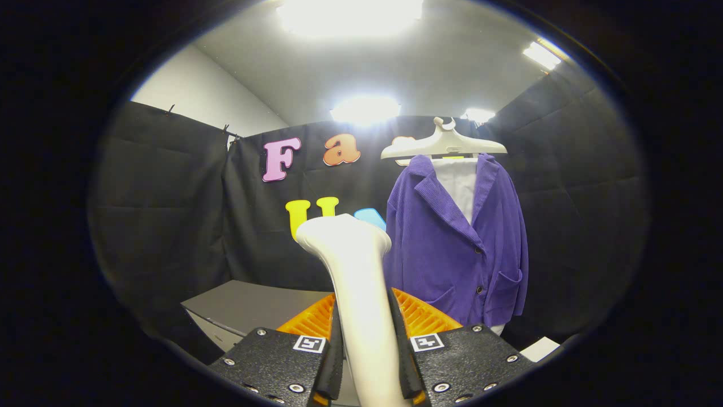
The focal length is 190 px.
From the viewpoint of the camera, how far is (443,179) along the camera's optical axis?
0.397 metres

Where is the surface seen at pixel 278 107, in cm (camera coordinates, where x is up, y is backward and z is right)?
(165.7, -222.8, -123.5)

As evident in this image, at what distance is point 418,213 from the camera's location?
38.4 cm

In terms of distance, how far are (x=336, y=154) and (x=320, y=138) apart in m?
0.173

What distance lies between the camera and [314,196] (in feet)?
3.348

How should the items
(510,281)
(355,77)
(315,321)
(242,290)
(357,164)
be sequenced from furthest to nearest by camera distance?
(355,77) > (357,164) > (242,290) > (510,281) > (315,321)

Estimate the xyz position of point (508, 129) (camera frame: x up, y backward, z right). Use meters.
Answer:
(0.493, -0.723, 0.826)

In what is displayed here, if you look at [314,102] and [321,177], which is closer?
[321,177]

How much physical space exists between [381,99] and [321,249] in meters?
2.819

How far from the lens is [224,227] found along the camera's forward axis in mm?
881

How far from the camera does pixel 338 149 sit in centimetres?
106.9

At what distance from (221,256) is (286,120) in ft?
8.971

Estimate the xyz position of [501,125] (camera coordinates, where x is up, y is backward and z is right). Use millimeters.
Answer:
(553, -783, 831)

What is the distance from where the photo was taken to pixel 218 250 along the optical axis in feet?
2.654

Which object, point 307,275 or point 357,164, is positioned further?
point 357,164

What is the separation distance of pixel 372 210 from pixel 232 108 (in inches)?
72.65

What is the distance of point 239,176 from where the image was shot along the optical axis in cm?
95.5

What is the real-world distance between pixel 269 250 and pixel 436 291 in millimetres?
889

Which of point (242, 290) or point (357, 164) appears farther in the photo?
point (357, 164)

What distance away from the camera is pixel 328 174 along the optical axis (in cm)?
104.5

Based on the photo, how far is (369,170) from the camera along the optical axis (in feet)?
3.352

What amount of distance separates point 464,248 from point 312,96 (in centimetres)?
271.5

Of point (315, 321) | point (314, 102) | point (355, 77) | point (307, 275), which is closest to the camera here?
point (315, 321)
